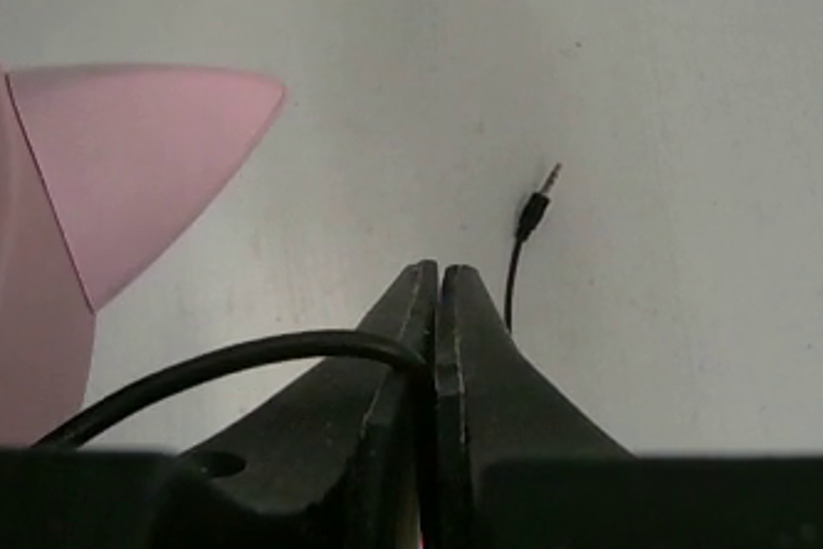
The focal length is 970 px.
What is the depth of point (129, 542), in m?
0.032
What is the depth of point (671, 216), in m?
0.420
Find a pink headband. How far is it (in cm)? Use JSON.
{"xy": [92, 164], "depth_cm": 15.1}
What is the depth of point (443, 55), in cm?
40.2
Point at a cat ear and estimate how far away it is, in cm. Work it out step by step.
Position in the image: (137, 147)
Edge pixels: (47, 194), (279, 107)
Span in the image = √((279 - 47)² + (194 - 107)²) = 248 px
True span ≈ 4.3 cm
Distance from the camera = focal length × true span / span in the image = 970 × 4.3 / 248 = 16.8 cm
